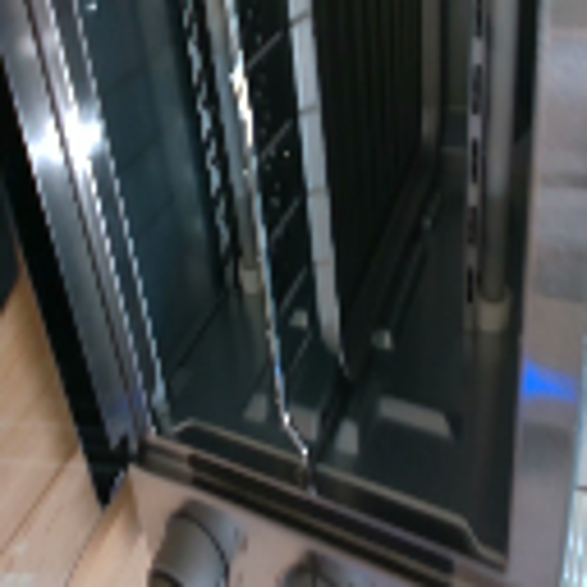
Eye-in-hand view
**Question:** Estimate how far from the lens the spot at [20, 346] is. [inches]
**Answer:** about 9.5 inches

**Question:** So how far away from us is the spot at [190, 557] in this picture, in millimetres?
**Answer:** about 258 millimetres

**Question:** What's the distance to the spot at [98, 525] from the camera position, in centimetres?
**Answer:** about 29.1 centimetres

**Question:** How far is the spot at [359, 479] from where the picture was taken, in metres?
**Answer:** about 0.241 metres

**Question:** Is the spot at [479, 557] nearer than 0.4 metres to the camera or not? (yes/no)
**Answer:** yes

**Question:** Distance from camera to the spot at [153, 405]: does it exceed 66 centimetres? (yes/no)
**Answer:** no

